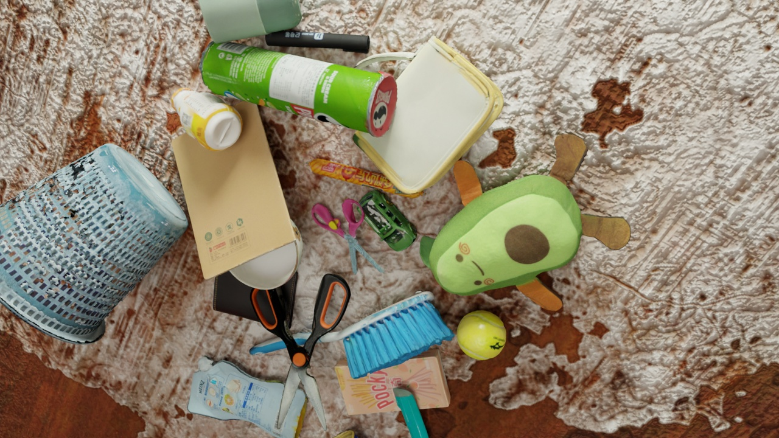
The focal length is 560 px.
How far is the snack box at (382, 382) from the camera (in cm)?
81.8
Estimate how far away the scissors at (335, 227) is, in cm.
74.7
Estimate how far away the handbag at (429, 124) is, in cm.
67.8
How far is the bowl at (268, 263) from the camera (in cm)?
77.0
